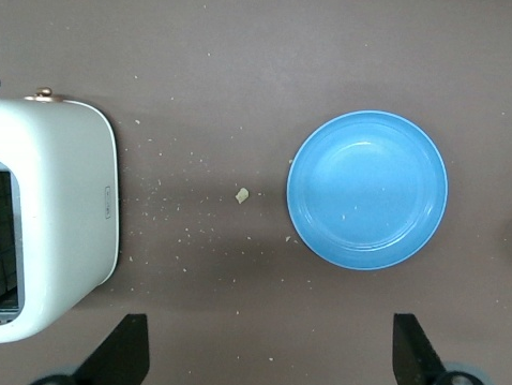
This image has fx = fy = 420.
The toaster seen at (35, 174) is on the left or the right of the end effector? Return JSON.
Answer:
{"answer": "left"}
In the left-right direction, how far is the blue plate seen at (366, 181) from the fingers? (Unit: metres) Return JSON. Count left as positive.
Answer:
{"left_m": -0.096}
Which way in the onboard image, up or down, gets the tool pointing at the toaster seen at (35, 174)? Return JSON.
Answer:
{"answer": "up"}
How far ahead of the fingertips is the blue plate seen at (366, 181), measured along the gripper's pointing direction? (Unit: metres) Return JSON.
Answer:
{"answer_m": 0.362}
